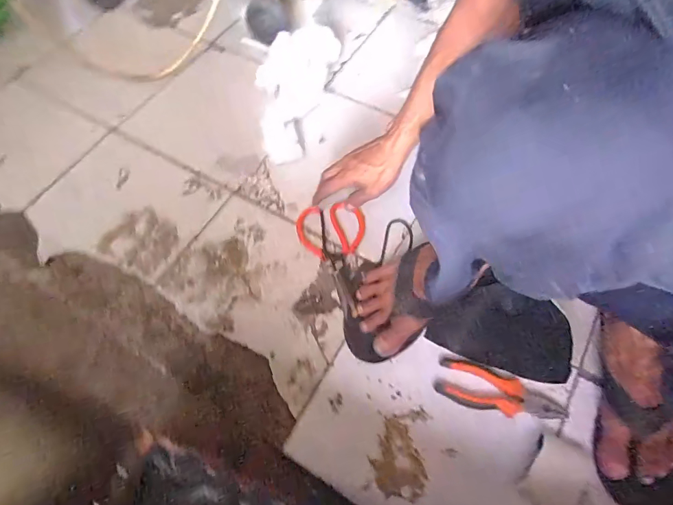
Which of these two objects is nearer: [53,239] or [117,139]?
[53,239]

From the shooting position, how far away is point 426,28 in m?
0.876

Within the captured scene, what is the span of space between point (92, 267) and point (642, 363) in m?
0.785

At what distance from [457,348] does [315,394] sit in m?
0.206

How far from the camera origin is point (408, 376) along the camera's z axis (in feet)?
1.786

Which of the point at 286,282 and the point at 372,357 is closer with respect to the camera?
the point at 372,357

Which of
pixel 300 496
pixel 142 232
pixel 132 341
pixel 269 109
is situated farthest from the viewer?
pixel 269 109

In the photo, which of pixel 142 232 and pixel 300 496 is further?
pixel 142 232

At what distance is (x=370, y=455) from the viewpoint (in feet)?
1.652

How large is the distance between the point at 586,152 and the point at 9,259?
2.679 feet

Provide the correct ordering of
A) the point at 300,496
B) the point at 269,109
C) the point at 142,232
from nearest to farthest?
1. the point at 300,496
2. the point at 142,232
3. the point at 269,109

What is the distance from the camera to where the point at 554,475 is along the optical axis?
1.571 feet

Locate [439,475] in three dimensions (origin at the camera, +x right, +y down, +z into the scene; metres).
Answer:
(0.127, 0.277, 0.491)

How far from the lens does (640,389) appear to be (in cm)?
47.7

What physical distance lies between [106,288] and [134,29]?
62.7 centimetres

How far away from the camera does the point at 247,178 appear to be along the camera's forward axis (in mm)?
707

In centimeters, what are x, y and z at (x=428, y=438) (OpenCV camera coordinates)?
(11.8, 23.9, 51.0)

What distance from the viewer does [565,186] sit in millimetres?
175

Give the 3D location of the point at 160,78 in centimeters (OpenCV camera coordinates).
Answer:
(-36.6, -36.2, 82.4)

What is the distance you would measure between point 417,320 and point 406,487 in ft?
0.676

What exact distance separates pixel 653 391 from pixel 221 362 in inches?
21.55

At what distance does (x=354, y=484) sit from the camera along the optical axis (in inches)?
19.26

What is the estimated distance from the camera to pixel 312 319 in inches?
23.01
